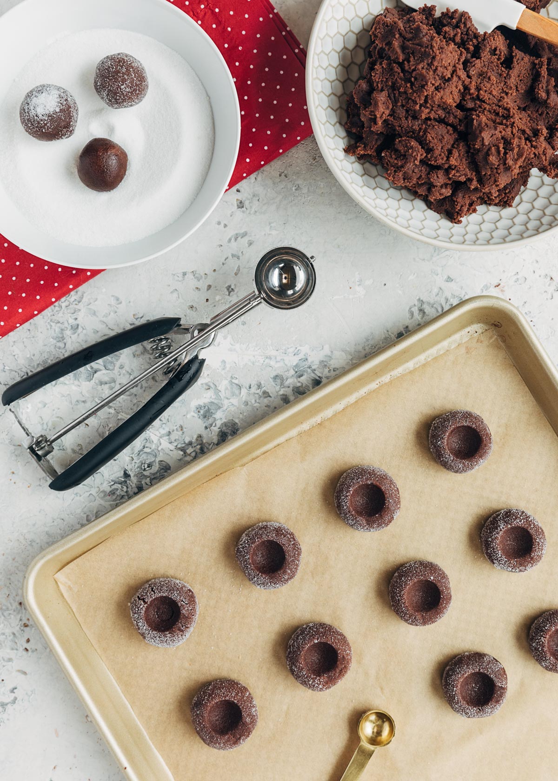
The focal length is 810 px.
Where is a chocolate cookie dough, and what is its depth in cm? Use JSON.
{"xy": [164, 612], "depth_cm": 47.8}
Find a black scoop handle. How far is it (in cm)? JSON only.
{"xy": [129, 427], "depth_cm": 45.5}
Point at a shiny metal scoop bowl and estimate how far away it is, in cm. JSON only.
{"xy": [284, 278], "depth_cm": 46.9}
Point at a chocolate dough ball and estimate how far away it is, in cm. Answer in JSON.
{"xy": [223, 714], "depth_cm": 48.0}
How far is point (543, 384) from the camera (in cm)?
48.7
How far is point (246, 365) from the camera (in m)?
0.490
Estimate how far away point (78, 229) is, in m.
0.447
